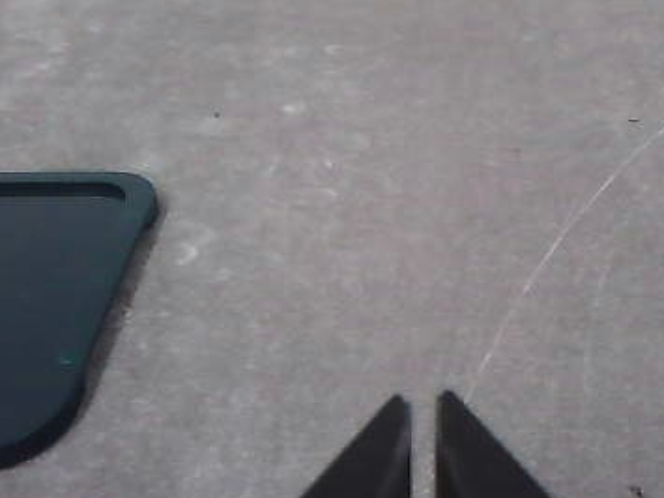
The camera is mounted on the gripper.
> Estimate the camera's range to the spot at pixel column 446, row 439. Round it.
11 centimeters
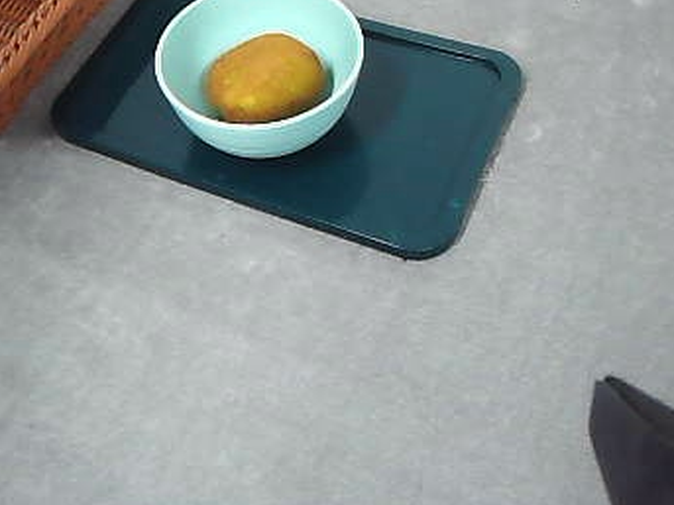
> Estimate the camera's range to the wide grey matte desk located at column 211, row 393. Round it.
45 centimeters
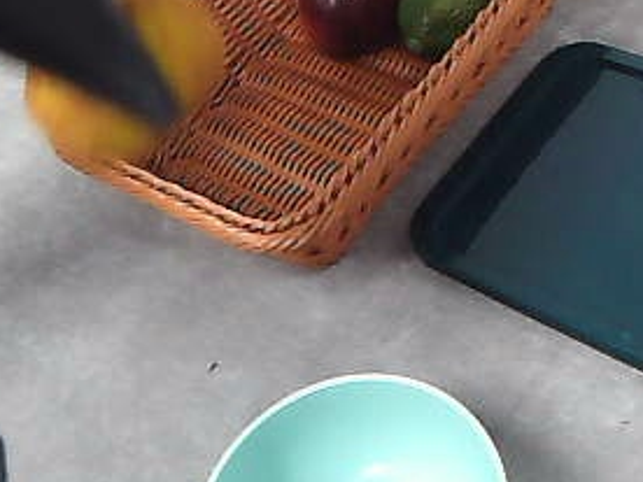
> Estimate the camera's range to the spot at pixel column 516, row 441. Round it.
44 centimeters
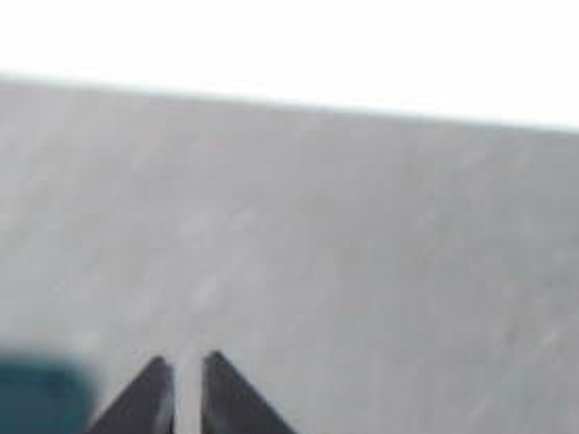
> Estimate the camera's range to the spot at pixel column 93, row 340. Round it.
55 centimeters
